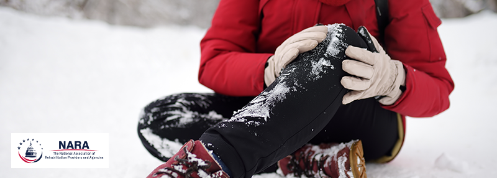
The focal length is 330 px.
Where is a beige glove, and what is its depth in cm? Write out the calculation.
Position in the image: (372, 75)
Opposite edges: (341, 63), (404, 85)
Size in pixels = sqrt((404 - 341)**2 + (85 - 63)**2) = 67 px
Physical size ~ 18.0 cm
Depth = focal length * physical size / size in pixels = 330 * 18.0 / 67 = 88.7 cm
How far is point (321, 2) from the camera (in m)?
1.093
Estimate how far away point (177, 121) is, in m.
1.064
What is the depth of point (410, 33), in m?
1.104
